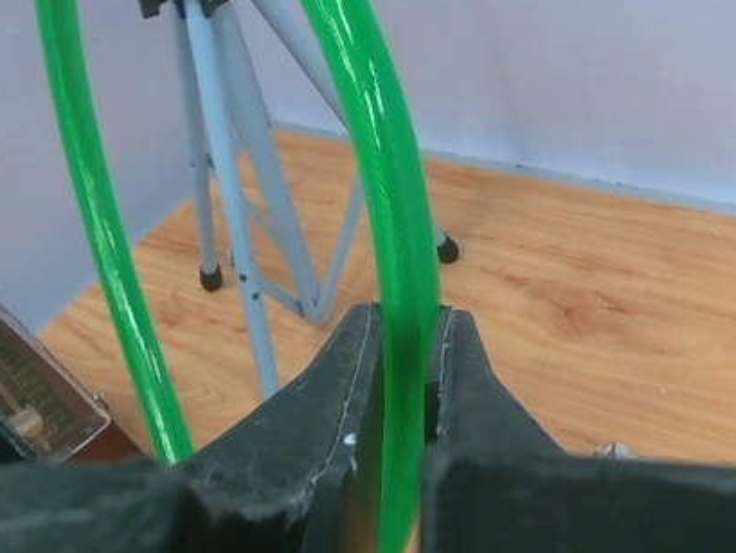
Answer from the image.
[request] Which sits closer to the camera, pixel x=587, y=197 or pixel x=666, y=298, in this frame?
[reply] pixel x=666, y=298
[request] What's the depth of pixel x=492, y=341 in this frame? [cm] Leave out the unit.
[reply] 59.2
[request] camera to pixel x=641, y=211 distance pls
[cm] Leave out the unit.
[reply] 66.9
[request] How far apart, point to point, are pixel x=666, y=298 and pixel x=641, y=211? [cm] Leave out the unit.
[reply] 10.9
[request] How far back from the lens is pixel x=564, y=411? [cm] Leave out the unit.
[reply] 53.3
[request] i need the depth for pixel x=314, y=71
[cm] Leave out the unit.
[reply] 50.5
